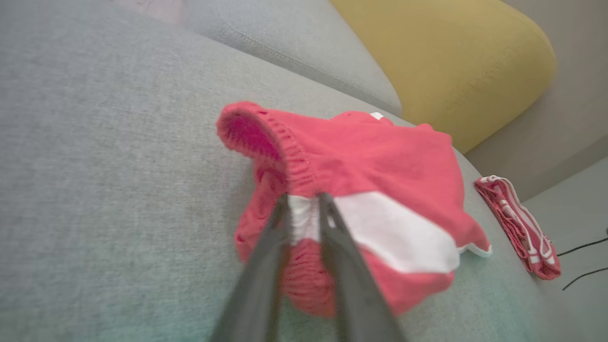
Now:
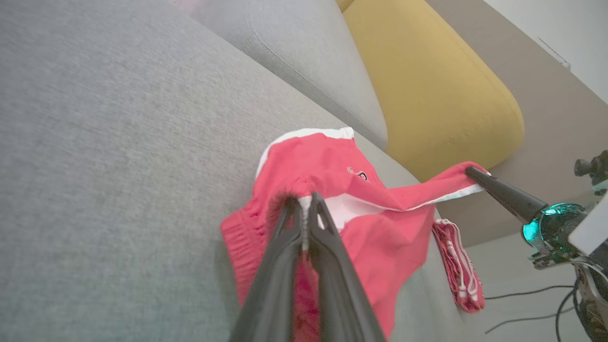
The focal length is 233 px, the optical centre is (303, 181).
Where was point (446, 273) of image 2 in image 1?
[508, 238]
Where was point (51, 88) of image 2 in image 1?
out of view
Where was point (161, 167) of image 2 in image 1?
[89, 175]
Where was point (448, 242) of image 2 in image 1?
[502, 201]
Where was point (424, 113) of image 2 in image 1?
[435, 67]
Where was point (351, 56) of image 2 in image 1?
[339, 28]
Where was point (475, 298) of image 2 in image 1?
[551, 261]
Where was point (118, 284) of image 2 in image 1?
out of view
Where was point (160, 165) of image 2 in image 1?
[87, 172]
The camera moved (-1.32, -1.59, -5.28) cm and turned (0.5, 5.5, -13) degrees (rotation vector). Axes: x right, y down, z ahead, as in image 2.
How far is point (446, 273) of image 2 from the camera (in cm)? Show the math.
In image 1: (508, 238)
Lens distortion: too large to triangulate
Depth by eye ≈ 42.0 cm
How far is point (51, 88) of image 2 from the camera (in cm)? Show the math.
In image 1: out of view, so can't triangulate
Depth by eye ≈ 12.1 cm
